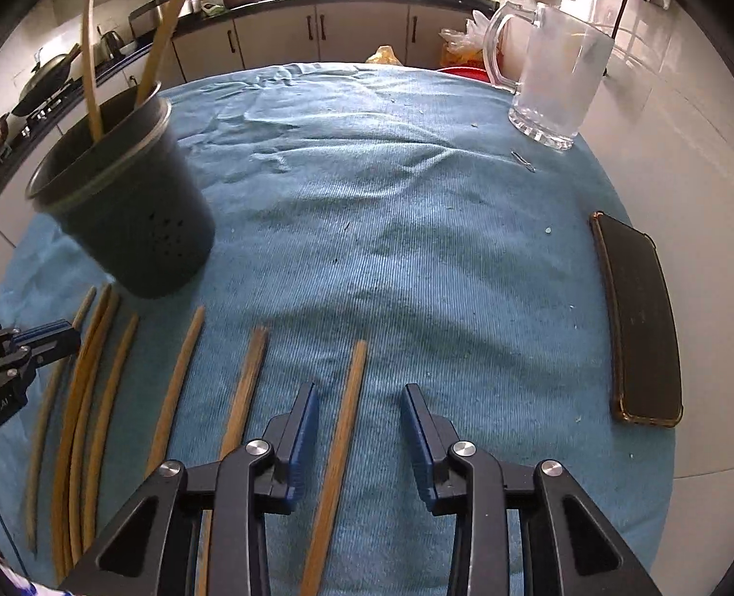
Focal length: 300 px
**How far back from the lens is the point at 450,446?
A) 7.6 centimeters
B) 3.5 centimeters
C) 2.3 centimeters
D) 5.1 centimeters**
A

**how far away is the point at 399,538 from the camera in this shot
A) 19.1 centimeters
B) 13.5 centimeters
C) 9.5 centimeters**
C

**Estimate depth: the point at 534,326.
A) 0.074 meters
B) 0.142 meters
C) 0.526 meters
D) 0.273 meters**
B

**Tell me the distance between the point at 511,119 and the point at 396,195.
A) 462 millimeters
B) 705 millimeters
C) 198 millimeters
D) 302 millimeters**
C

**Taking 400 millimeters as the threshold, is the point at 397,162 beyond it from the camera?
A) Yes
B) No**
B

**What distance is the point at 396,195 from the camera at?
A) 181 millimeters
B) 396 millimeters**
A

